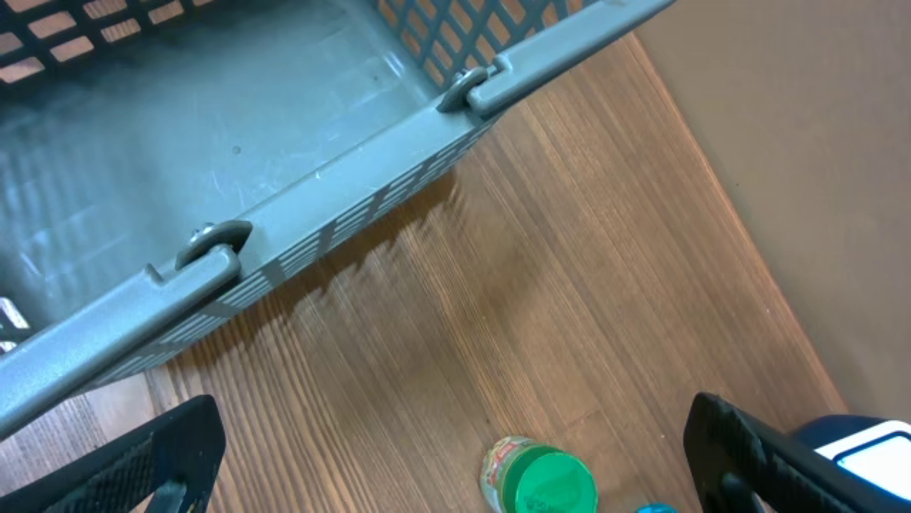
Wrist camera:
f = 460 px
What's the remaining forward stroke to the green lid at pixel (555, 489)? No need to be exact. -> 155 mm
how far to the grey plastic basket at pixel (279, 113) from the fingertips
No need to be exact. -> 372 mm
how much do we translate the arm in the plane at right angles to the fingers to target the green lid at pixel (555, 489)
No need to be exact. -> right: 73 mm, then down: 226 mm
